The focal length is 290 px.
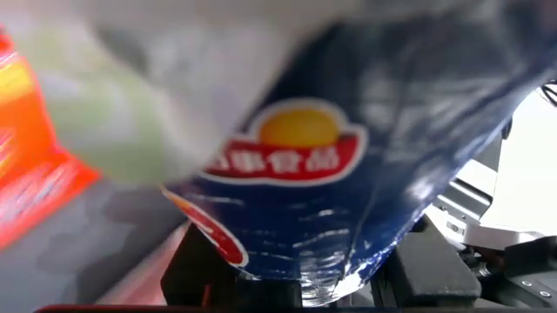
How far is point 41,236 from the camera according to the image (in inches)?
7.18

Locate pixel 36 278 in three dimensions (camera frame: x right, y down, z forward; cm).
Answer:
(-14.8, 7.2, 17.2)

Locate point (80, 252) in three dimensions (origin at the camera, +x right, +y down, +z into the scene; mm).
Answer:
(-130, 60, 184)

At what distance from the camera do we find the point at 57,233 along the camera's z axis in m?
0.18

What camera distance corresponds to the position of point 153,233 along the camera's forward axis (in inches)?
7.92

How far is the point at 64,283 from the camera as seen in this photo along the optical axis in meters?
0.17

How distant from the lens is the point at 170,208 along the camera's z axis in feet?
0.70

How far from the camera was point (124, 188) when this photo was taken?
0.21m

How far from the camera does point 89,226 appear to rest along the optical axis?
192mm

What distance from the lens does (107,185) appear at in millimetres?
209

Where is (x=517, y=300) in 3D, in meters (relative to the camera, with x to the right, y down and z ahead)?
(0.243, 0.143, 0.287)

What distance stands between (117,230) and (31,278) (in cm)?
5.2

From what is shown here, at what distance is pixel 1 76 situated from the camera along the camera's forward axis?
0.12m
